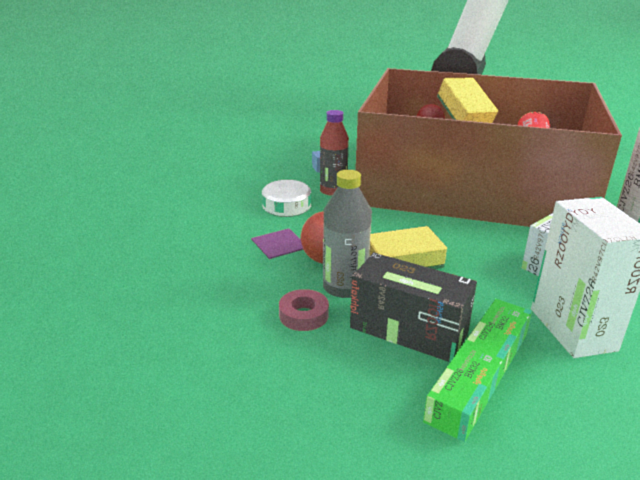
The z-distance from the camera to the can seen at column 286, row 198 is 98.5cm.
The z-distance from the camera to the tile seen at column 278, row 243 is 91.9cm.
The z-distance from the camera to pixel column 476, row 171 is 95.4cm.
